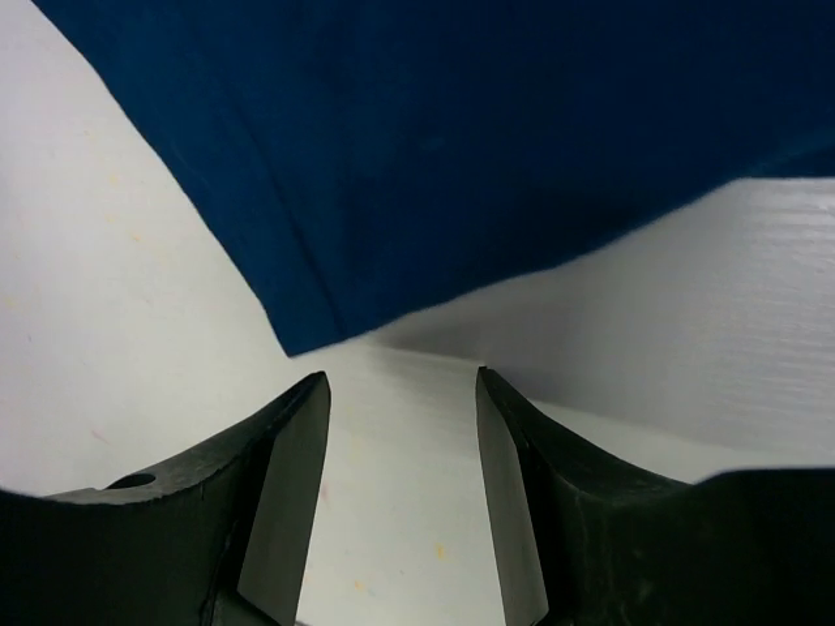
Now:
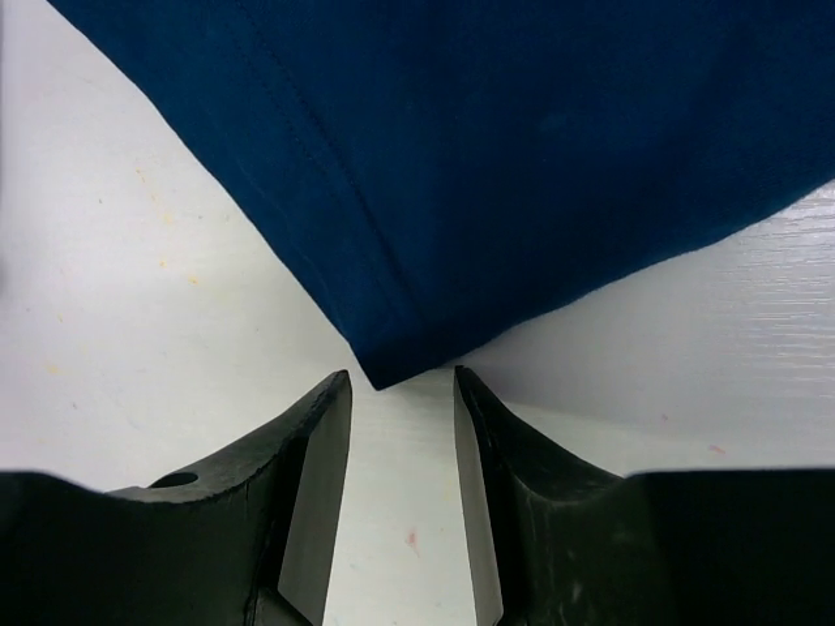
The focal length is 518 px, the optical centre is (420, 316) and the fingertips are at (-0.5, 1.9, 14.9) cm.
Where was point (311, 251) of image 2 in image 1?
[236, 225]
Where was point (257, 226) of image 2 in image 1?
[191, 196]
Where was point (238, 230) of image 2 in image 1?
[174, 198]
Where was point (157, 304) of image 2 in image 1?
[103, 256]
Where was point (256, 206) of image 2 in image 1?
[190, 179]
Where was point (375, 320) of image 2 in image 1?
[289, 294]
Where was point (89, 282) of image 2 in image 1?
[43, 228]
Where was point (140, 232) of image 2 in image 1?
[88, 189]
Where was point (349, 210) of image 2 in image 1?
[269, 192]
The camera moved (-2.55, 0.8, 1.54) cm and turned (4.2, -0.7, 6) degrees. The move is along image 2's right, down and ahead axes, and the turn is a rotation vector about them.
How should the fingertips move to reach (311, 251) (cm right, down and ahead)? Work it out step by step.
In image 1: (236, 225)
Lens distortion: small
Corrected for the turn = (236, 225) rotated by (-4.2, 0.7, -6) degrees = (238, 283)
Disparity in x = 238 - 311 = -73 px
Pixels from centre = 238 - 420 = -182 px
Depth = (focal length * move right - pixels from centre * move ahead) / disparity = (518 * (-2.55) - (-182) * 1.54) / (-73) = (-1320.9 - (-280.28)) / (-73) = -1040.62 / (-73) = 14.3 cm
Right of the camera = (x - centre x) * depth / focal length = (311 - 420) * 14.3 / 518 = -3.0 cm
Down from the camera = (y - centre y) * depth / focal length = (251 - 316) * 14.3 / 518 = -1.8 cm
From the fingertips = (right, down, depth) - fingertips = (-3.0, -1.8, 14.3) - (-0.5, 1.9, 14.9) = (-2.5, -3.7, -0.6) cm
If I closed now, would that point be between the fingertips? no
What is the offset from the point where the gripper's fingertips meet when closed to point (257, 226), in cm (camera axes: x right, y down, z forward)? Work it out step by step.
In image 1: (191, 196)
Lens distortion: small
Corrected for the turn = (191, 196) rotated by (-4.2, 0.7, -6) degrees = (192, 260)
Disparity in x = 192 - 257 = -65 px
Pixels from centre = 192 - 420 = -228 px
Depth = (focal length * move right - pixels from centre * move ahead) / disparity = (518 * (-2.55) - (-228) * 1.54) / (-65) = (-1320.9 - (-351.12)) / (-65) = -969.78 / (-65) = 14.9 cm
Right of the camera = (x - centre x) * depth / focal length = (257 - 420) * 14.9 / 518 = -4.7 cm
Down from the camera = (y - centre y) * depth / focal length = (226 - 316) * 14.9 / 518 = -2.6 cm
From the fingertips = (right, down, depth) - fingertips = (-4.7, -2.6, 14.9) - (-0.5, 1.9, 14.9) = (-4.2, -4.5, 0.0) cm
If I closed now, would that point be between the fingertips? no
